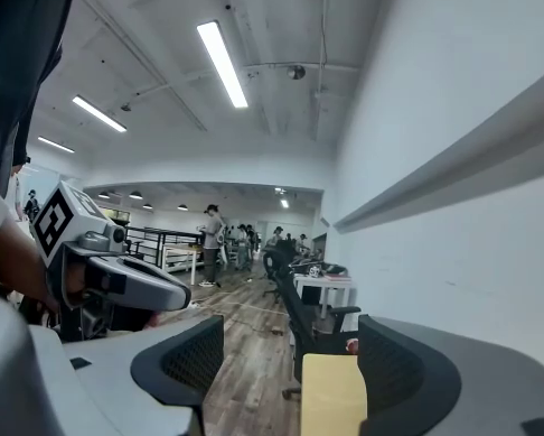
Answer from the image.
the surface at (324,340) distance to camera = 37 in
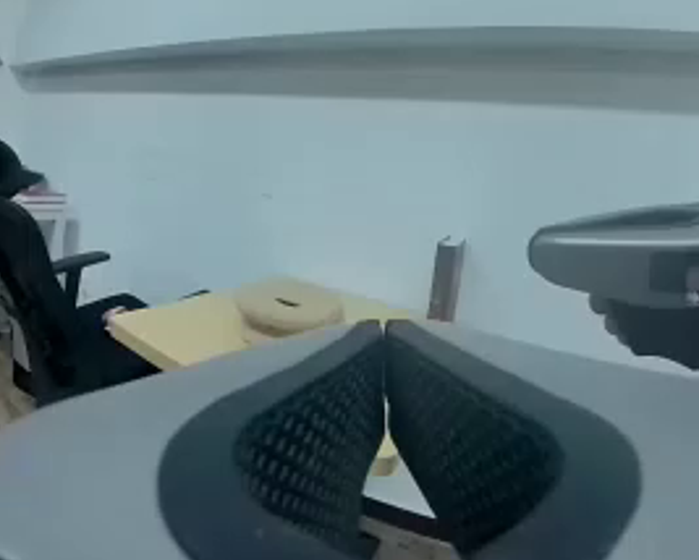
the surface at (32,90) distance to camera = 75 in
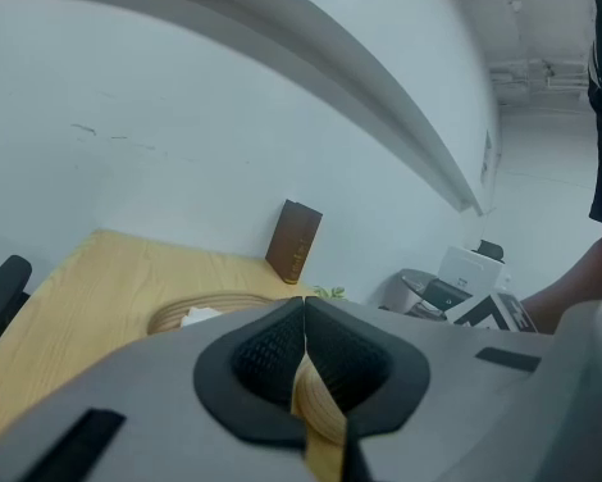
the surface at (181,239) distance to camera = 20 in
